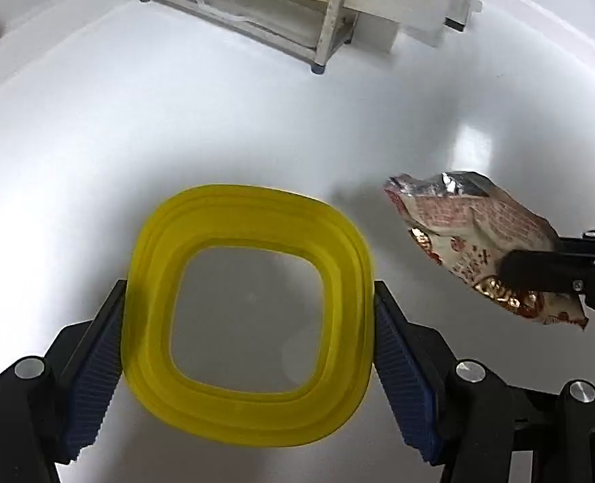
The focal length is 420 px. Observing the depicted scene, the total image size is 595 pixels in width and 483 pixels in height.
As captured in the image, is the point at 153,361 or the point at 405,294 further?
the point at 405,294

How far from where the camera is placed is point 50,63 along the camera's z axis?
294mm

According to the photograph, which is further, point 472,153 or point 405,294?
point 472,153

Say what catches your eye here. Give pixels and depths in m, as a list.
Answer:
- yellow square container [248,313]: 0.230 m
- wrapper [474,237]: 0.176 m
- white counter [183,109]: 0.297 m

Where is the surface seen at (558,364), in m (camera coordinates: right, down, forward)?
(0.193, 0.097, 0.253)

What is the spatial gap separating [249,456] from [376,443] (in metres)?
0.069

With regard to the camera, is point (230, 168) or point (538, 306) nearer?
point (538, 306)

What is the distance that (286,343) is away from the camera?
22.6 centimetres

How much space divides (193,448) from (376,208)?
0.635 feet

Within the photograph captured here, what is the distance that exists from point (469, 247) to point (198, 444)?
6.32 inches

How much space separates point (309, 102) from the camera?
12.92 inches

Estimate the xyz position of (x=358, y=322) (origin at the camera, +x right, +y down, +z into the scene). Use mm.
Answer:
(17, 23, 115)

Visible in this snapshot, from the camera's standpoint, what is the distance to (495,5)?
543 mm

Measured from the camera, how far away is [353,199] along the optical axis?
0.939 ft

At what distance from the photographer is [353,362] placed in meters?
0.113

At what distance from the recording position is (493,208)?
17.2 centimetres

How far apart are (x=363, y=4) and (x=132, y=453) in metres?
0.343

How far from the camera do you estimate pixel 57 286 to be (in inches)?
8.24
